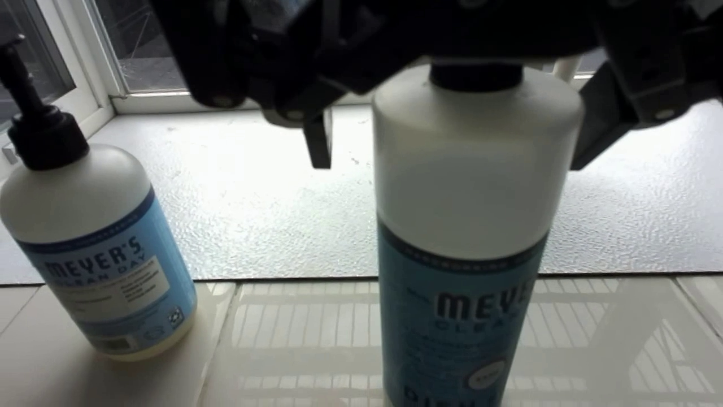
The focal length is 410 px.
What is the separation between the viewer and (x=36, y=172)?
234mm

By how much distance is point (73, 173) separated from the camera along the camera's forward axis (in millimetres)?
237

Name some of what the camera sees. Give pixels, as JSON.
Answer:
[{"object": "tall teal-labelled bottle", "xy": [466, 226]}]
